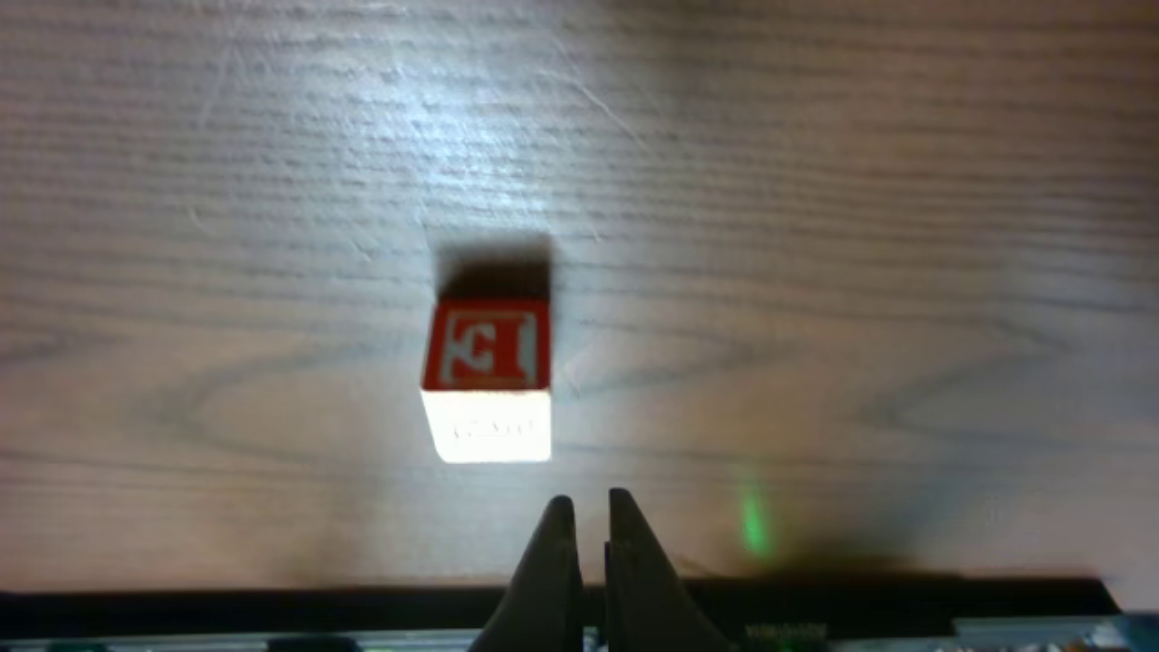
What's the grasp width for the red-faced cube at (x=489, y=346)? Give it in inches. No need to be exact. Number only.
1
What's the camera depth reading for the red-faced cube at (x=489, y=346)? Give it in inches. No need to be exact. Number only.
6
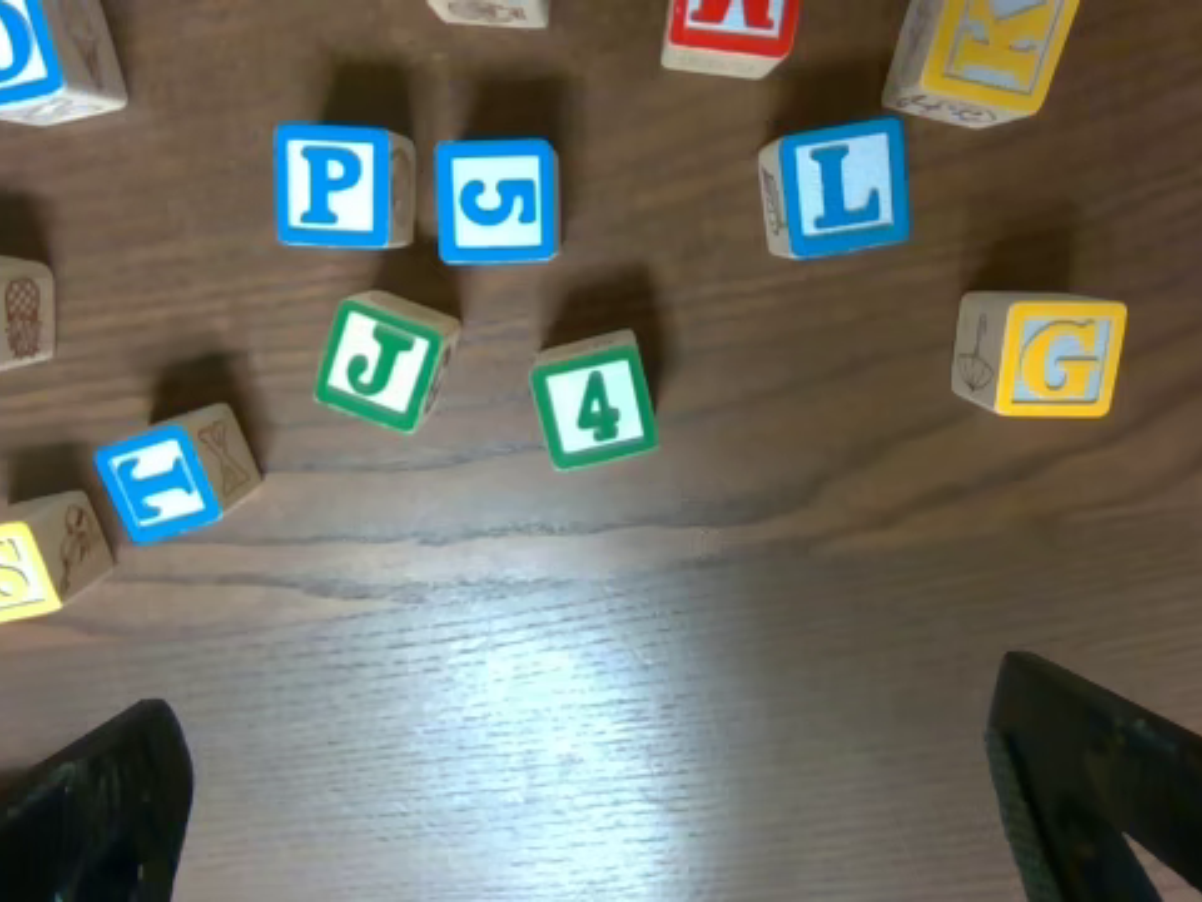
What's the camera depth reading for the green-edged cube at (x=394, y=339)? Give it in inches. No need to be exact. Number only.
9
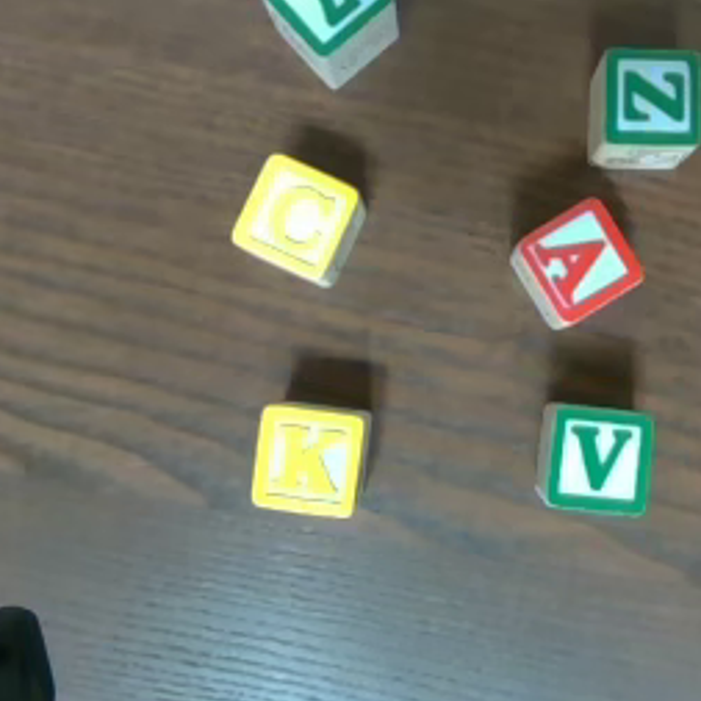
What's the camera depth reading for the red-faced cube at (x=574, y=264)? Give it in inches. No need to be exact. Number only.
11
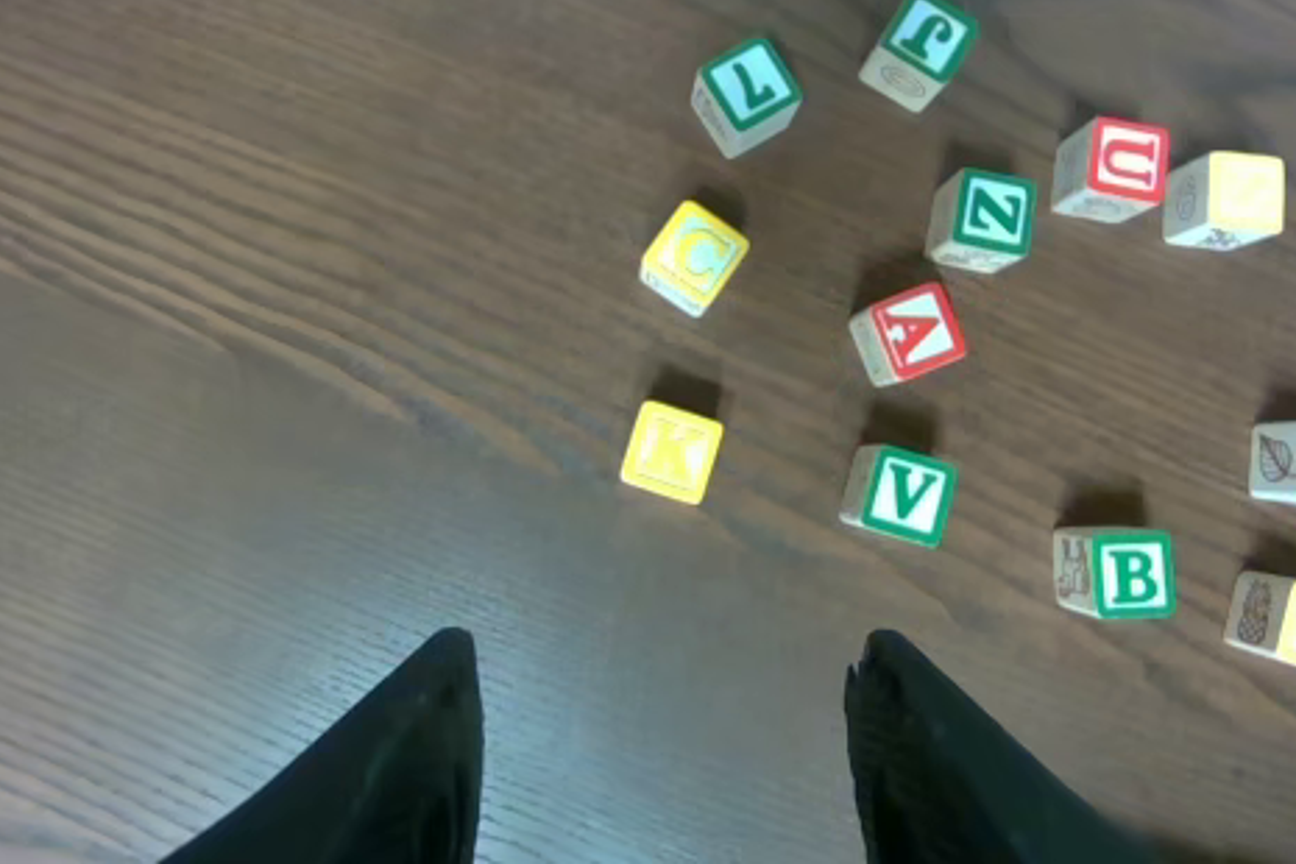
What's the camera depth reading for the wooden cube at (x=1294, y=617)? Give it in inches. No need to be exact. Number only.
13
